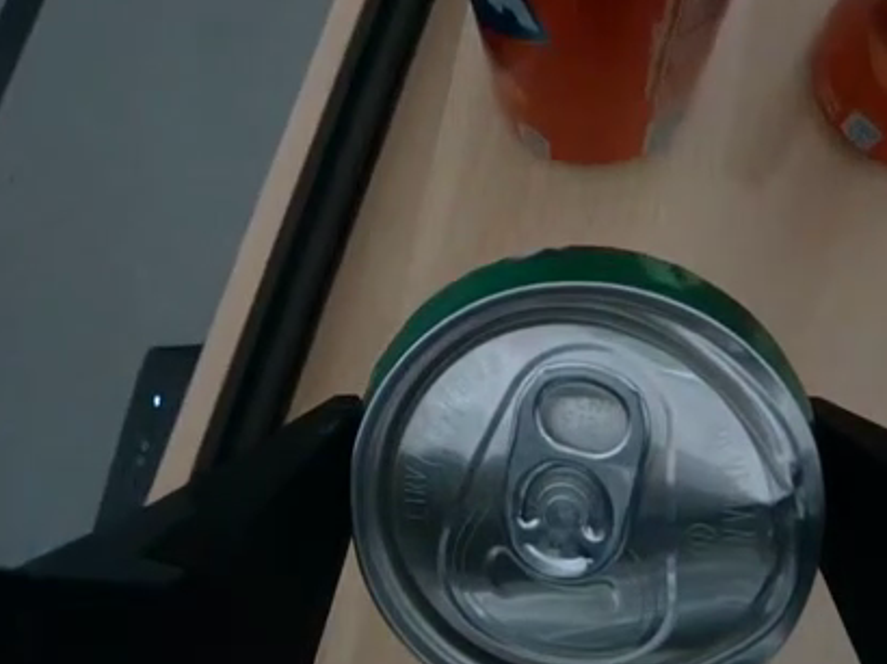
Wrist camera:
Input: Current distance from fingertips to the lid at (585, 492), in cm? Return JSON.
Output: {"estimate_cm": 2.6}
